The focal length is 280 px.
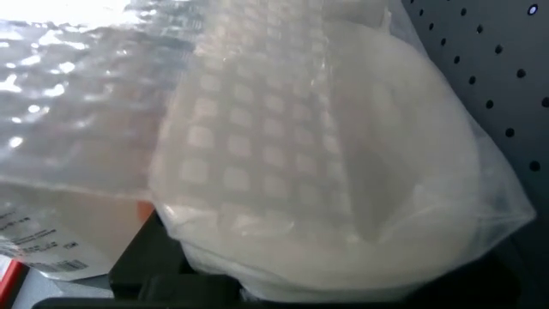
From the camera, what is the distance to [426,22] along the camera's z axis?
10.80 inches

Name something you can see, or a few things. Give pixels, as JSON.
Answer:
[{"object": "wrapped rolls", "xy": [326, 172]}]

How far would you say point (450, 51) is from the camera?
0.24 m

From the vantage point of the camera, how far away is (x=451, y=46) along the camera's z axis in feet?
0.79
